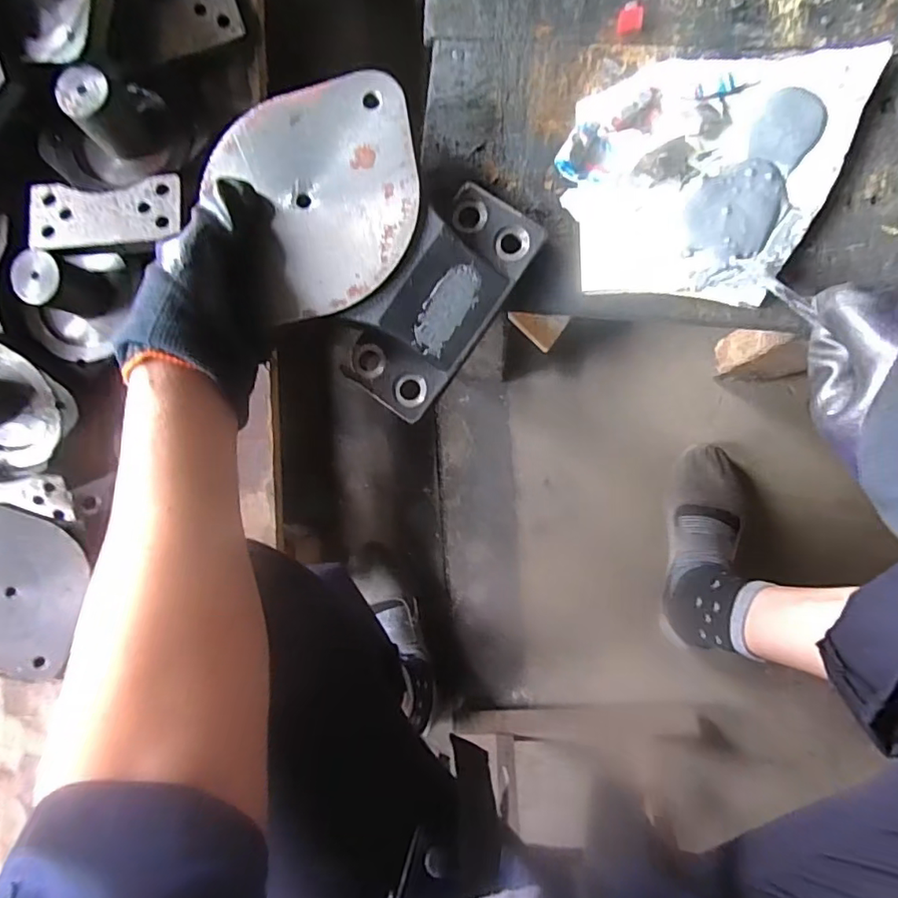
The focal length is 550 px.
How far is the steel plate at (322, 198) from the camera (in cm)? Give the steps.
Endpoints: (313, 85), (313, 319)
Actual size: about 14.0 cm
Apparent size = 319 - 85 = 234 px
Depth = focal length * actual size / apparent size = 550 * 14.0 / 234 = 32.9 cm
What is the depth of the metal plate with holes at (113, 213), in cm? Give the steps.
Endpoints: (28, 220), (181, 208)
Actual size: about 14.0 cm
Apparent size = sqrt((181 - 28)^2 + (220 - 208)^2) = 153 px
Depth = focal length * actual size / apparent size = 550 * 14.0 / 153 = 50.3 cm
